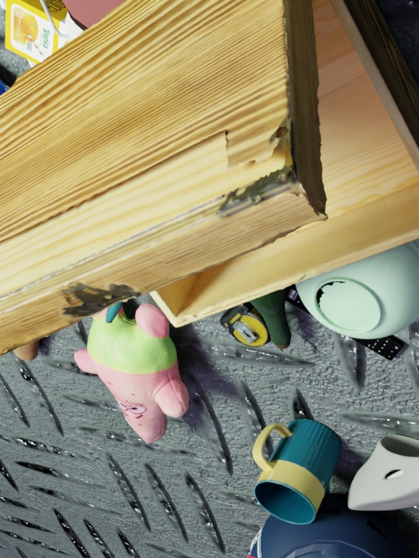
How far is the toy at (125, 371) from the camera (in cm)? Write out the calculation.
Edges: (96, 314), (184, 414)
True size ≈ 17.5 cm
Size in the image = √((184 − 96)² + (414 − 314)²) = 133 px
Focal length ≈ 710 px
Distance from the camera = focal length × true size / size in the image = 710 × 17.5 / 133 = 93.4 cm
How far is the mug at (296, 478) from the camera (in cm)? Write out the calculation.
Edges: (296, 419), (296, 525)
True size ≈ 13.5 cm
Size in the image = 525 − 419 = 106 px
Distance from the camera = focal length × true size / size in the image = 710 × 13.5 / 106 = 90.4 cm
